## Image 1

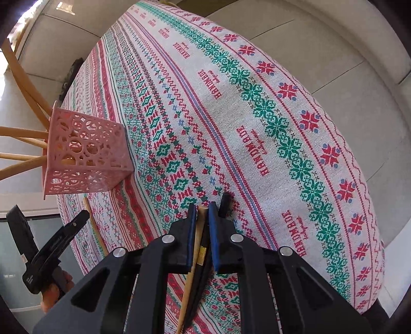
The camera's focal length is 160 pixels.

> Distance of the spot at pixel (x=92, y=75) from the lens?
263 millimeters.
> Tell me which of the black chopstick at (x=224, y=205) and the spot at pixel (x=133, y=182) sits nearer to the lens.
The black chopstick at (x=224, y=205).
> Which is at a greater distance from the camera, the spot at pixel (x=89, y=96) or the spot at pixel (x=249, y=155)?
The spot at pixel (x=89, y=96).
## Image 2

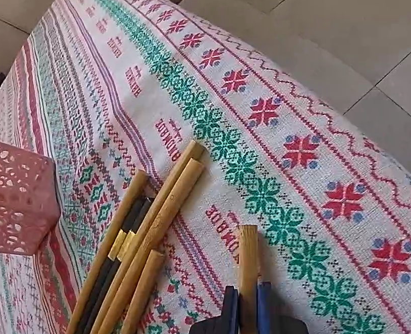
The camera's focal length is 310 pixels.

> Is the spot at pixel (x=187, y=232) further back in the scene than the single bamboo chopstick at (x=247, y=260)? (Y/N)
Y.
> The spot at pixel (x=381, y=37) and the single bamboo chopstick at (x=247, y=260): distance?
510 millimeters.
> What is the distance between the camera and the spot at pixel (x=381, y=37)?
450 millimeters.
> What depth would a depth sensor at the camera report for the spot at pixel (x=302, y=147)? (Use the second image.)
128 millimeters.
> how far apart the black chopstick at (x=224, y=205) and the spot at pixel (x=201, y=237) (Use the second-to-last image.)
33 millimeters.
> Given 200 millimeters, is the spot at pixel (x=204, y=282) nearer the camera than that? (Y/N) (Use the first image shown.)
Y.
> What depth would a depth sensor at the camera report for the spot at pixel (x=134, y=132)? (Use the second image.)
205 millimeters.
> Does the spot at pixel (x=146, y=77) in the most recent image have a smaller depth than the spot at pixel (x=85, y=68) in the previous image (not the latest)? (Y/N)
Y.
